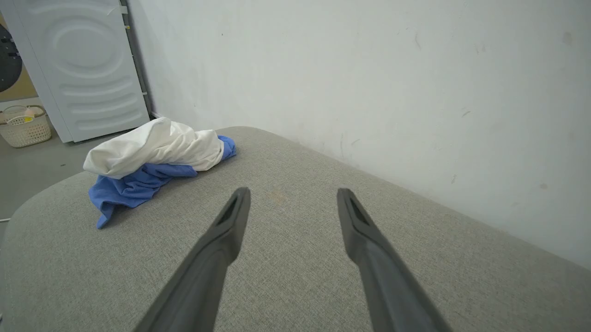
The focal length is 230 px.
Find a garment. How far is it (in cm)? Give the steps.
Position in the image: (163, 142)
Endpoints: (88, 152), (222, 140)
Apparent span = sqrt((222 - 88)**2 + (152 - 140)**2) = 135 px
Physical span ~ 18.5 cm
Distance from the camera = focal length * physical span / apparent span = 230 * 18.5 / 135 = 31.5 cm
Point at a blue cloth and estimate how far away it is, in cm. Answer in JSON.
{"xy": [128, 192], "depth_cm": 31.4}
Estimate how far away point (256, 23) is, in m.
0.645
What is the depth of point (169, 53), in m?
1.089
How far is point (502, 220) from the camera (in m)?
0.398
